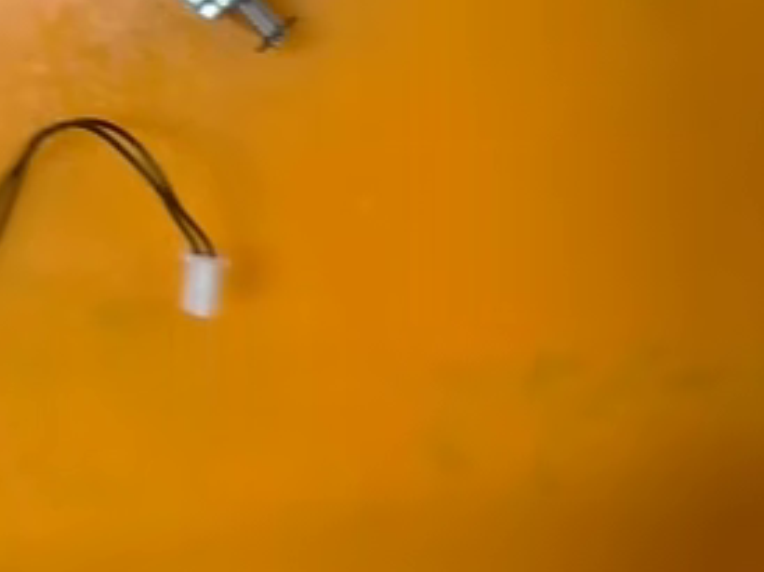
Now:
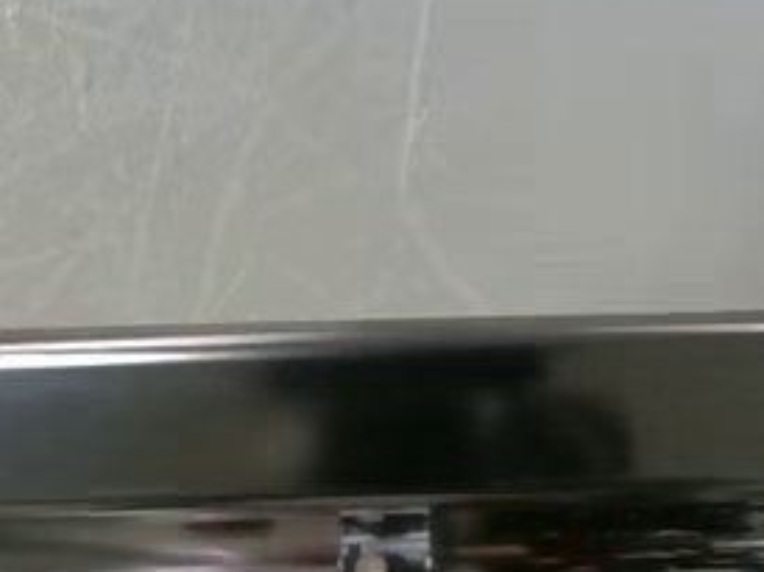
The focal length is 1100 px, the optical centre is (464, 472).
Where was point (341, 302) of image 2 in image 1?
out of view
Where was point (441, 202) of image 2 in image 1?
out of view
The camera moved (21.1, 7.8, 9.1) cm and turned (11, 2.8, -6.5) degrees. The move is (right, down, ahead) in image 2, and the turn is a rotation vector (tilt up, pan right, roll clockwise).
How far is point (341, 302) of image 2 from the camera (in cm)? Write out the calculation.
In image 1: out of view, so can't triangulate
Depth by eye ≈ 10.4 cm
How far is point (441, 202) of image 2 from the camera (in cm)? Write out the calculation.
In image 1: out of view, so can't triangulate
Depth by eye ≈ 10.2 cm
